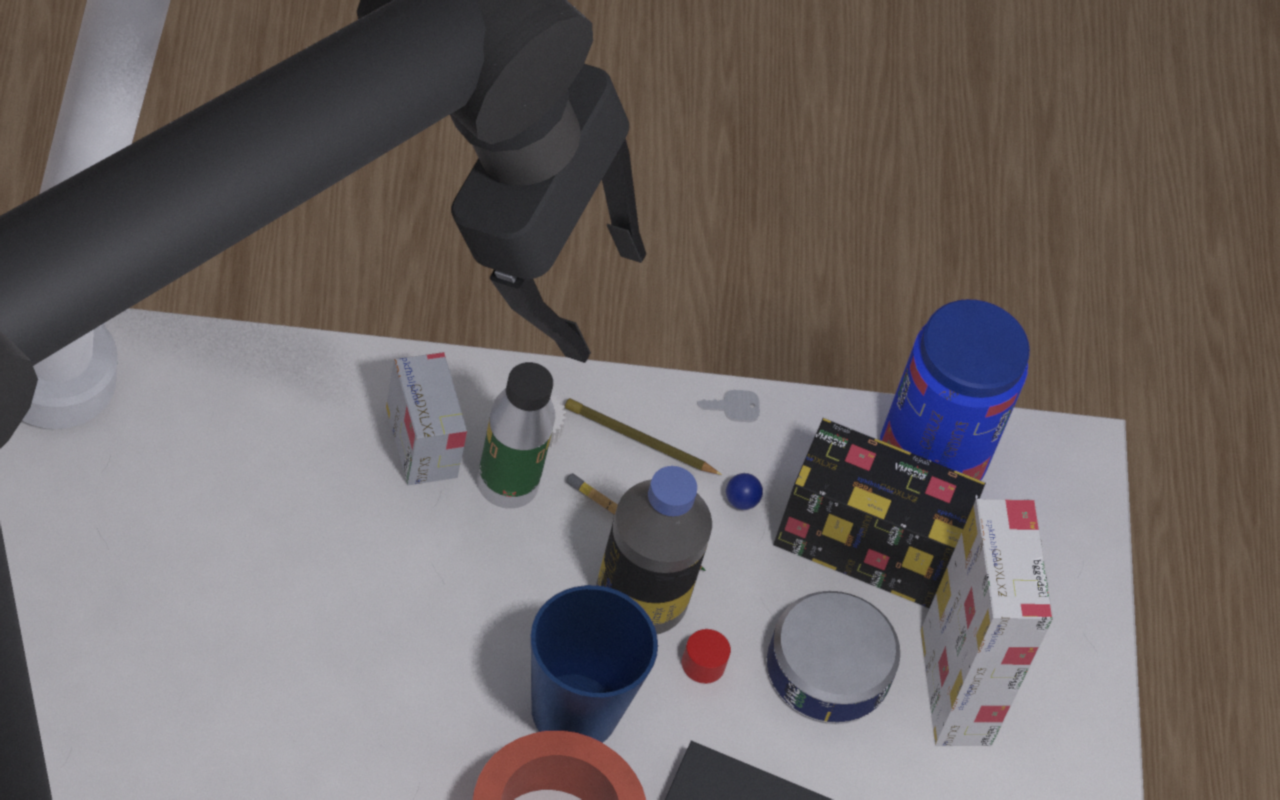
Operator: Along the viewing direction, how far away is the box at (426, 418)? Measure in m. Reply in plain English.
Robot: Relative to the camera, the box at (426, 418) sits at a depth of 2.45 m.
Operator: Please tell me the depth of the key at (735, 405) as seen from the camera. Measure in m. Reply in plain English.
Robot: Seen from the camera, the key at (735, 405) lies at a depth of 2.56 m.
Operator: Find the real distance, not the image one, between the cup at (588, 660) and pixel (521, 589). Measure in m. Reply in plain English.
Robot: A string stretched from the cup at (588, 660) to pixel (521, 589) would measure 0.08 m.
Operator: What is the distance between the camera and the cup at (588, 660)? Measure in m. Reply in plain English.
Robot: From where the picture was taken, the cup at (588, 660) is about 2.41 m away.
